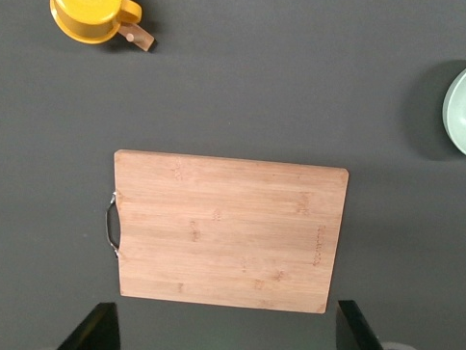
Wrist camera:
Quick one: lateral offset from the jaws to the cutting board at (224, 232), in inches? 1.2 inches left.
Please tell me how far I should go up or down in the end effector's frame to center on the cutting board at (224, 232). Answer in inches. 1.7 inches down.
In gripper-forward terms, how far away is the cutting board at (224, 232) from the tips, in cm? 39.0 centimetres.
